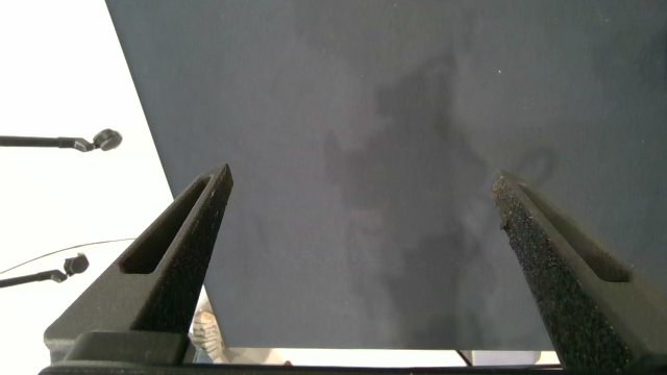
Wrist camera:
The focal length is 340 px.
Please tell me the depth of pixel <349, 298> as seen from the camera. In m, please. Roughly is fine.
~0.34 meters

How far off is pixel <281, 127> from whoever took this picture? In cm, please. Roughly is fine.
~30 centimeters

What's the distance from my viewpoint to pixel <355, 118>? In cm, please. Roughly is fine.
~28 centimeters

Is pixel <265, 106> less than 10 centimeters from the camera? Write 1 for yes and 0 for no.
0

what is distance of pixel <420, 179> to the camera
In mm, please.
~288 millimeters

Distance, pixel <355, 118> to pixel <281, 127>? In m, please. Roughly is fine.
~0.07 meters

